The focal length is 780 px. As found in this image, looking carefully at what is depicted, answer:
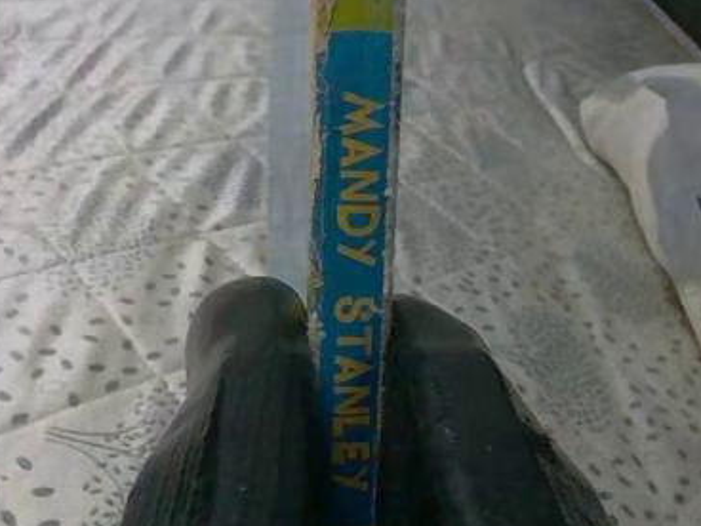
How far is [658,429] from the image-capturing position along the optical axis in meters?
0.490

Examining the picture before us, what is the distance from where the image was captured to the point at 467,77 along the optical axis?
89.3cm

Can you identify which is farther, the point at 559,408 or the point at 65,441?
the point at 559,408

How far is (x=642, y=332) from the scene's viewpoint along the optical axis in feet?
1.886

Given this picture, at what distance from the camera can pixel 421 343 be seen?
0.077 metres

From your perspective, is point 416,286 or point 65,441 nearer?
point 65,441

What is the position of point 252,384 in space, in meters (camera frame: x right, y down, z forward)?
(-0.009, 0.011, 0.072)

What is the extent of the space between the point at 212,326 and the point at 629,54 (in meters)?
1.164

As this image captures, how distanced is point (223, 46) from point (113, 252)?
0.369m

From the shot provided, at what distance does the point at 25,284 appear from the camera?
0.422m

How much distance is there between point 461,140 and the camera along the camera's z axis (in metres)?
0.754

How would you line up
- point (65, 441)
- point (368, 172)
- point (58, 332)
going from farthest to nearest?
point (58, 332)
point (65, 441)
point (368, 172)

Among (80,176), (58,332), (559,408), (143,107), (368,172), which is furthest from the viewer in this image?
(143,107)

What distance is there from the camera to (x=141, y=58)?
27.53 inches

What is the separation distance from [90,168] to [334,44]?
19.56 inches

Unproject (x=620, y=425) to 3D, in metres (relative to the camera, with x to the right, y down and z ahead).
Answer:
(0.162, 0.098, 0.481)

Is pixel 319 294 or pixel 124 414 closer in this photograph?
pixel 319 294

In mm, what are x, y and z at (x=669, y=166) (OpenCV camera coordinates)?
(257, -78, 652)

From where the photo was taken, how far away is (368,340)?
76mm

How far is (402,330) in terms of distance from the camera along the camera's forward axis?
0.261 ft

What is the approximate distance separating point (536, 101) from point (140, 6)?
44.7 cm

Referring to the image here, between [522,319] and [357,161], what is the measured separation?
484mm

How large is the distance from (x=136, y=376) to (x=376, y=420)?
1.109ft
